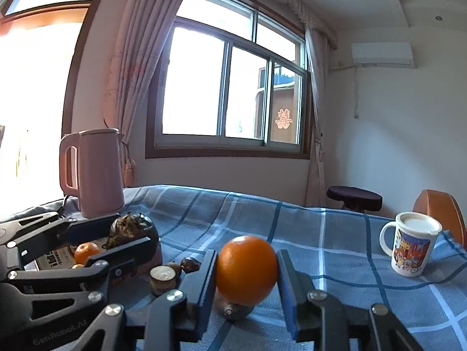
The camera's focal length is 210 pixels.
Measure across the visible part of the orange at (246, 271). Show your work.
Real size ~ 3.9 cm
Edges: (244, 306), (249, 235)
Size in the image = sqrt((249 - 244)**2 + (306 - 235)**2) = 71 px
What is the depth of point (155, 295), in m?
0.232
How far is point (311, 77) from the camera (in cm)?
204.3
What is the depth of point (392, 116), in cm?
182.6
